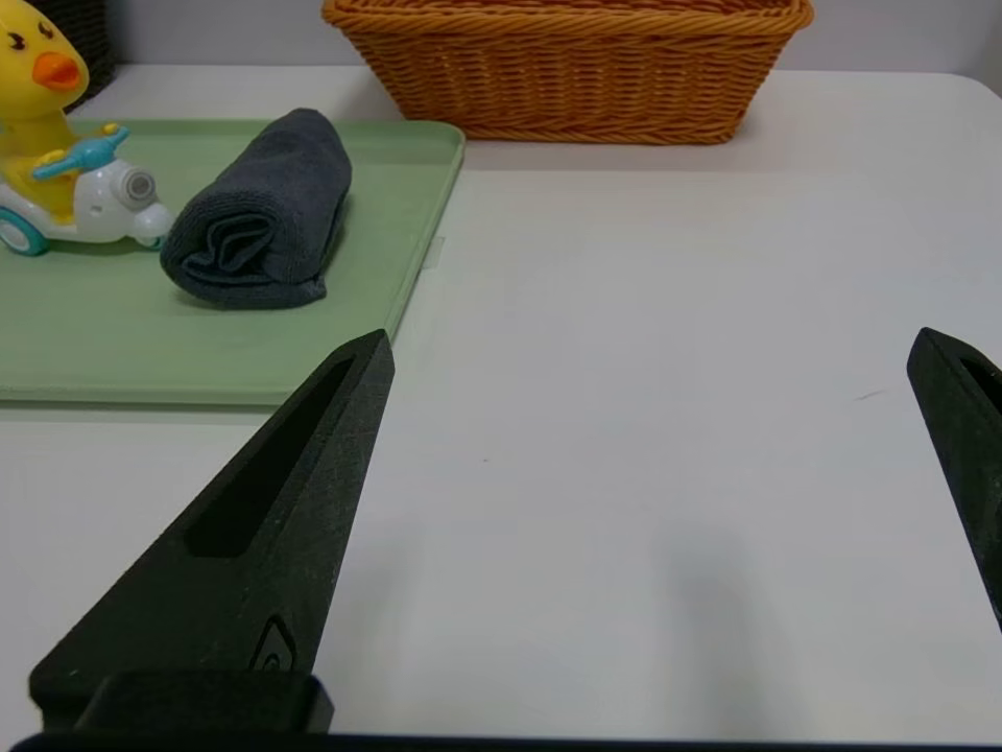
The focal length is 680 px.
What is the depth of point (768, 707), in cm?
18.2
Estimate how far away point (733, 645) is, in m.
0.195
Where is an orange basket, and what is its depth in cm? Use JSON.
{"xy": [600, 71], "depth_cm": 40.9}
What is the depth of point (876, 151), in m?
0.446
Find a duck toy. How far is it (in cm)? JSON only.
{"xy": [2, 61], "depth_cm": 28.2}
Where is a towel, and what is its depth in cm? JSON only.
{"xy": [247, 243], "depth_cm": 29.8}
